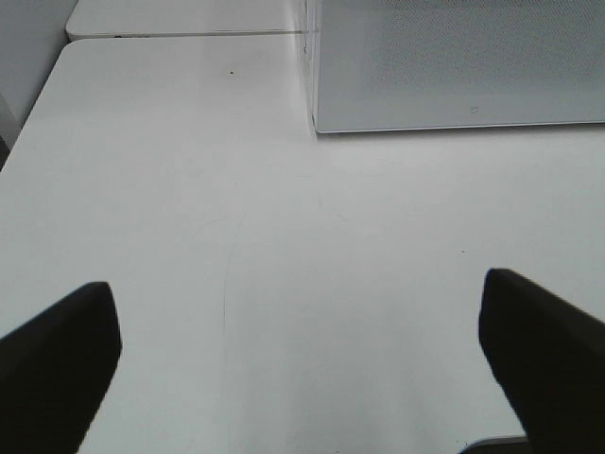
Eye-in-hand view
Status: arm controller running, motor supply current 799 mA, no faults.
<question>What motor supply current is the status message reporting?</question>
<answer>The status message reports a motor supply current of 799 mA.</answer>
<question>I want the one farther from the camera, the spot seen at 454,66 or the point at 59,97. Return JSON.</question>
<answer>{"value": "point at 59,97"}</answer>
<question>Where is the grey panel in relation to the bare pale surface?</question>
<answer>At the far edge of the pale surface</answer>
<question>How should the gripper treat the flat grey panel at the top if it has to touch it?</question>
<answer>It should touch the panel gently and avoid scraping its smooth face.</answer>
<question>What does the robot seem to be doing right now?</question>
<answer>No clear task can be seen, as the open gripper is just held over a mostly bare pale surface.</answer>
